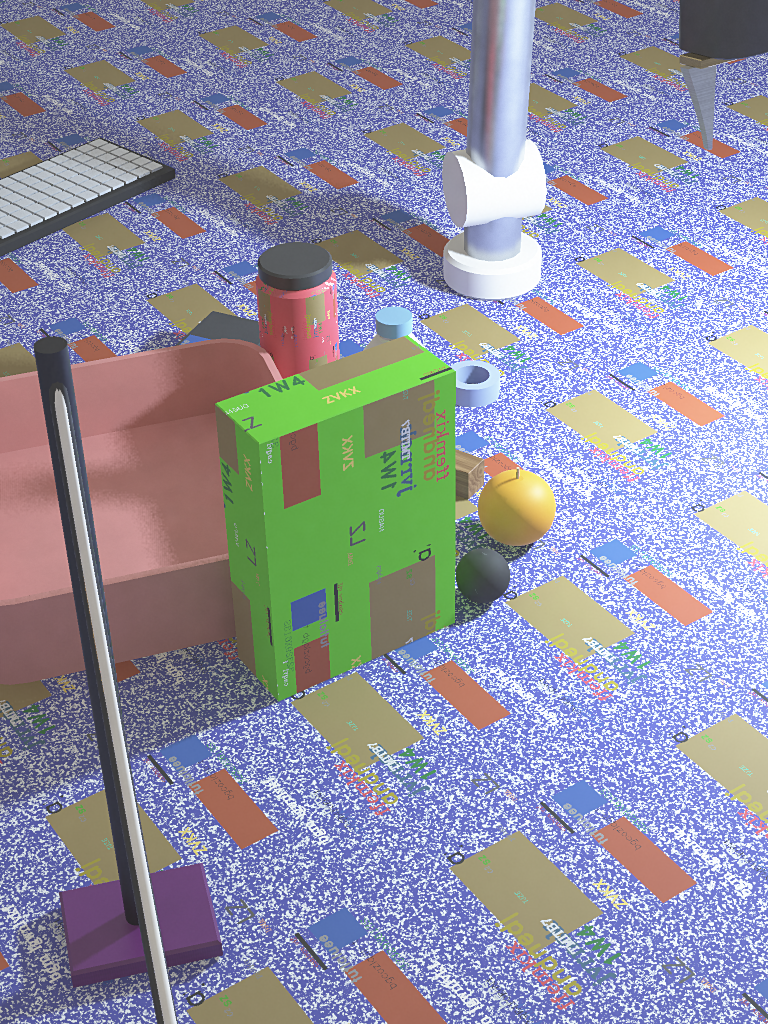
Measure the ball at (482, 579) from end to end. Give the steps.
True size ≈ 4.2 cm
Edge pixels: (482, 548), (482, 602)
Size in the image = 602 − 548 = 54 px
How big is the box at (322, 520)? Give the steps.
True size ≈ 16.9 cm
Edge pixels: (226, 529), (454, 508)
Size in the image = √((454 − 226)² + (529 − 508)²) = 229 px
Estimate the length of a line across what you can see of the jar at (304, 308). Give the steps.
True size ≈ 6.8 cm
Edge pixels: (258, 312), (336, 306)
Size in the image = √((336 − 258)² + (312 − 306)²) = 78 px
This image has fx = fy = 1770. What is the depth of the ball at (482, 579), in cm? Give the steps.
Distance = focal length × true size ÷ size in the image = 1770 × 4.2 ÷ 54 = 137.7 cm
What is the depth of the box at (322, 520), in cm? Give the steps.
Distance = focal length × true size ÷ size in the image = 1770 × 16.9 ÷ 229 = 130.6 cm
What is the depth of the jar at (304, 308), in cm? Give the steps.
Distance = focal length × true size ÷ size in the image = 1770 × 6.8 ÷ 78 = 154.3 cm
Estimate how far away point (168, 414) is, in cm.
159.2
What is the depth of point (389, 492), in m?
1.252
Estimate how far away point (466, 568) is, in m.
1.362
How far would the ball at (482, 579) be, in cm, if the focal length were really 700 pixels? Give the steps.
Distance = focal length × true size ÷ size in the image = 700 × 4.2 ÷ 54 = 54.4 cm
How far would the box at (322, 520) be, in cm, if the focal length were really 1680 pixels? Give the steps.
Distance = focal length × true size ÷ size in the image = 1680 × 16.9 ÷ 229 = 124.0 cm
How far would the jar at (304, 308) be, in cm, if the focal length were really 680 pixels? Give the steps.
Distance = focal length × true size ÷ size in the image = 680 × 6.8 ÷ 78 = 59.3 cm
